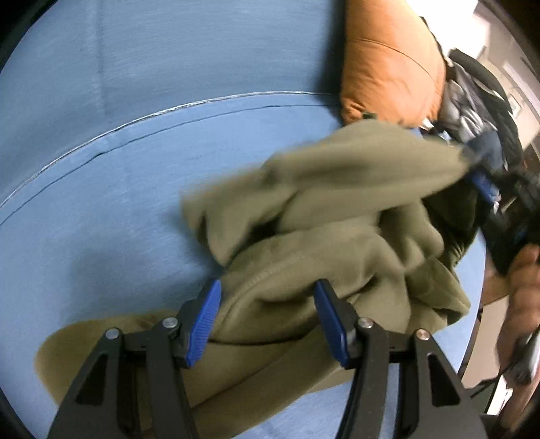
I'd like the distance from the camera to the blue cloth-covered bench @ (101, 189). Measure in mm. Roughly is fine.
Looks like 184mm.
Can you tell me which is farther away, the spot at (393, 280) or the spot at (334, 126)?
The spot at (334, 126), by depth.
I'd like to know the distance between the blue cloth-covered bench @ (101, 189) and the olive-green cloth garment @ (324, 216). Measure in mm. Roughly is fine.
Straight line: 240mm.
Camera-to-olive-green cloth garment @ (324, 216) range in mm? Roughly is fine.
It's about 127mm away.
